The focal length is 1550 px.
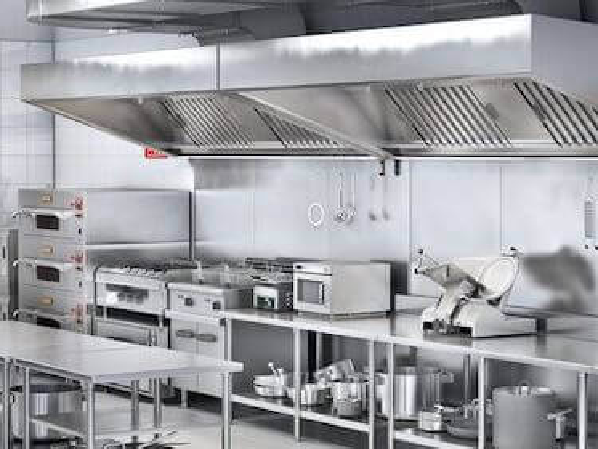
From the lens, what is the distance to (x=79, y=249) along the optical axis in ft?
36.4

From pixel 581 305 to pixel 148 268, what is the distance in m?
3.57

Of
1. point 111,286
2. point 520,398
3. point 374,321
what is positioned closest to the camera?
point 520,398

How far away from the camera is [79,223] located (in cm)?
1107

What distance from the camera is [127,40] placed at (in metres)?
12.0

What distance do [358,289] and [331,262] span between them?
0.27 metres

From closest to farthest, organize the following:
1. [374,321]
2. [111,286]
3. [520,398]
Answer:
[520,398] < [374,321] < [111,286]

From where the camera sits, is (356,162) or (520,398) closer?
(520,398)

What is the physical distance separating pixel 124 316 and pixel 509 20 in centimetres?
503

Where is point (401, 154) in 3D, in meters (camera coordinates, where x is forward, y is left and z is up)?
(9.12, -0.60, 0.41)

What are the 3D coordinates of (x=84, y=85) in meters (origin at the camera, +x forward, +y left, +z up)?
(10.11, 1.40, 0.90)

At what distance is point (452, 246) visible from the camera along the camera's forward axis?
894 centimetres

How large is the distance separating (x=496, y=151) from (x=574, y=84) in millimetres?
1637

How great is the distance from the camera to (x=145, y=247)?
36.8 feet

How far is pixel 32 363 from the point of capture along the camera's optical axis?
23.7 feet

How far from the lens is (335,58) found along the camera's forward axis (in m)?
7.89

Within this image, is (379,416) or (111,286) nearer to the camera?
(379,416)

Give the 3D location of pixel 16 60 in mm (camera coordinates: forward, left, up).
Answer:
(12958, 2345, 1367)

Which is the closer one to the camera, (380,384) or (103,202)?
(380,384)

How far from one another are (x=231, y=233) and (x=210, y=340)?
4.85 ft

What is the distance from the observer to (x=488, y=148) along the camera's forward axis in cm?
834

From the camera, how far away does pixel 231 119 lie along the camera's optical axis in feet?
33.3

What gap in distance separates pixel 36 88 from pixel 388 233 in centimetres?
274
